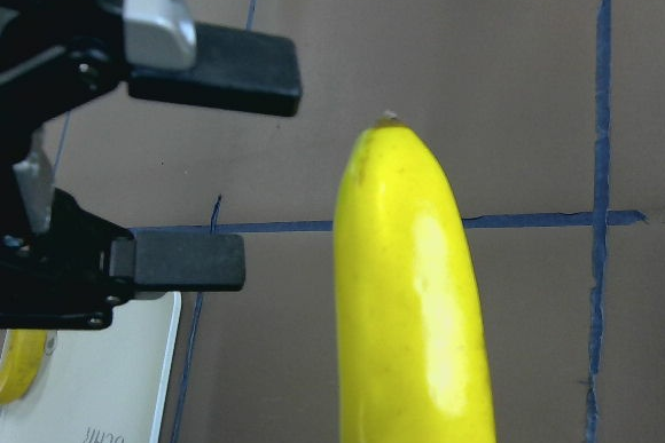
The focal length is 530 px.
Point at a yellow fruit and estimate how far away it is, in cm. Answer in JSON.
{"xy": [419, 442], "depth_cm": 11.6}
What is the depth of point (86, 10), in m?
0.122
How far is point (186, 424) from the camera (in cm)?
54.3
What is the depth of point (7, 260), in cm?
16.8
